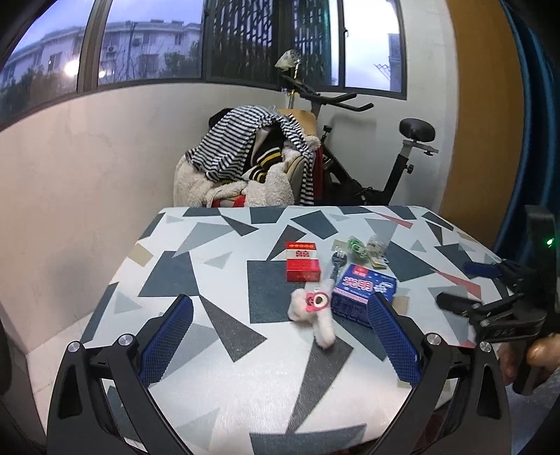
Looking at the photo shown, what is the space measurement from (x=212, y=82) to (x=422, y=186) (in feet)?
4.807

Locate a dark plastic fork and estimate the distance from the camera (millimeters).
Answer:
(337, 264), 390 millimeters

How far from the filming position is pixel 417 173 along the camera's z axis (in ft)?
3.680

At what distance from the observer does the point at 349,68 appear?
3.974 feet

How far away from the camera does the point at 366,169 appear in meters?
1.333

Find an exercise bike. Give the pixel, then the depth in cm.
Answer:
(396, 176), 99.9 cm

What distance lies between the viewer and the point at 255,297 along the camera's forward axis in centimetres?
32.2

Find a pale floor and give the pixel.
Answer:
(51, 363)

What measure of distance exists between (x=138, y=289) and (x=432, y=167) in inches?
58.73

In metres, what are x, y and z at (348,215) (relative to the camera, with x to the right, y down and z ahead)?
(0.202, -0.049, 0.600)

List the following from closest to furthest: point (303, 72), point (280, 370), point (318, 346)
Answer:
1. point (280, 370)
2. point (318, 346)
3. point (303, 72)

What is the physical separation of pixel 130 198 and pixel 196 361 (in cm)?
91.1

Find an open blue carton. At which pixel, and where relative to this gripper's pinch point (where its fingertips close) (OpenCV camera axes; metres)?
[362, 294], offset (0.116, 0.050, 0.143)

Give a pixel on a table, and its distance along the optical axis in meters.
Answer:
(209,367), 0.211 meters

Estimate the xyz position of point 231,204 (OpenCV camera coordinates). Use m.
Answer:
(-0.185, -0.109, 0.831)

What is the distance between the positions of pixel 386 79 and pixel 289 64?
754 millimetres

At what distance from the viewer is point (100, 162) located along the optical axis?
0.648 meters

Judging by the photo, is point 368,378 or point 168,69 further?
point 168,69

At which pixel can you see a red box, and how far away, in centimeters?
(302, 261), 36.6 centimeters

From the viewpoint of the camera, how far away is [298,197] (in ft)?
2.699

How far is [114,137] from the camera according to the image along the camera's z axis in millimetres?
663

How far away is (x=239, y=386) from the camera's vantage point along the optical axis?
0.633 feet

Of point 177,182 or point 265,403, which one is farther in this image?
point 177,182
